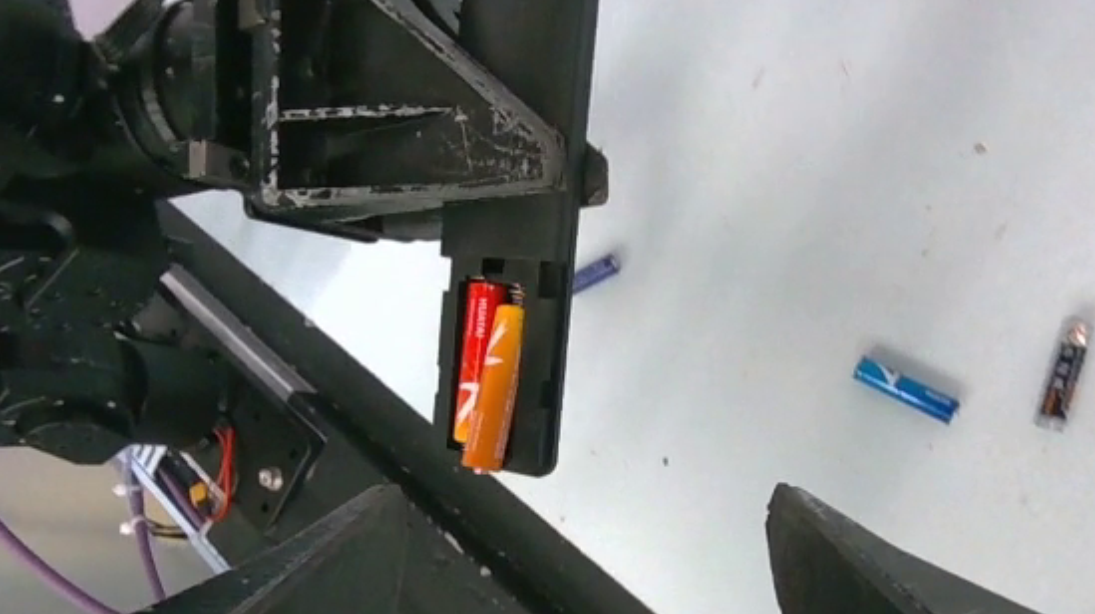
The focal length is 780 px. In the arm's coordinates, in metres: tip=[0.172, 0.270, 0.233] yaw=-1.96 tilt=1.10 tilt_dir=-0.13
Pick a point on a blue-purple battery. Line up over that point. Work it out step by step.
Blue-purple battery: pixel (876, 375)
Going straight down, the gripper lands at: (817, 518)
Gap right in the picture ≈ 0.030 m
Gap up in the picture ≈ 0.059 m
Picture right, in the arm's axes = (cos(yaw), sin(yaw)) = (cos(-1.96), sin(-1.96)) = (-0.379, -0.925)
Picture up, in the arm's axes = (-sin(yaw), cos(yaw)) = (0.925, -0.379)
Move = gap right * picture right + gap up * picture up = 0.030 * (-0.379, -0.925) + 0.059 * (0.925, -0.379) = (0.043, -0.050) m
New position = tip + move = (0.172, 0.270) + (0.043, -0.050) = (0.215, 0.220) m
Length of the move = sqrt(0.043^2 + (-0.050)^2) = 0.066 m
Already lined up (within 0.02 m)? 0.066 >= 0.02, so no
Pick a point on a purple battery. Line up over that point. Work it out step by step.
Purple battery: pixel (603, 270)
Going straight down, the gripper lands at: (817, 518)
Gap right in the picture ≈ -0.094 m
Gap up in the picture ≈ 0.124 m
Picture right, in the arm's axes = (cos(yaw), sin(yaw)) = (cos(-1.96), sin(-1.96)) = (-0.379, -0.925)
Picture up, in the arm's axes = (-sin(yaw), cos(yaw)) = (0.925, -0.379)
Move = gap right * picture right + gap up * picture up = -0.094 * (-0.379, -0.925) + 0.124 * (0.925, -0.379) = (0.150, 0.040) m
New position = tip + move = (0.172, 0.270) + (0.150, 0.040) = (0.322, 0.310) m
Length of the move = sqrt(0.150^2 + 0.040^2) = 0.155 m
Already lined up (within 0.02 m)? 0.155 >= 0.02, so no
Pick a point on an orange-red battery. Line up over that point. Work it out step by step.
Orange-red battery: pixel (487, 296)
Going straight down, the gripper lands at: (817, 518)
Gap right in the picture ≈ -0.044 m
Gap up in the picture ≈ 0.057 m
Picture right, in the arm's axes = (cos(yaw), sin(yaw)) = (cos(-1.96), sin(-1.96)) = (-0.379, -0.925)
Picture up, in the arm's axes = (-sin(yaw), cos(yaw)) = (0.925, -0.379)
Move = gap right * picture right + gap up * picture up = -0.044 * (-0.379, -0.925) + 0.057 * (0.925, -0.379) = (0.069, 0.019) m
New position = tip + move = (0.172, 0.270) + (0.069, 0.019) = (0.241, 0.289) m
Length of the move = sqrt(0.069^2 + 0.019^2) = 0.072 m
Already lined up (within 0.02 m)? 0.072 >= 0.02, so no
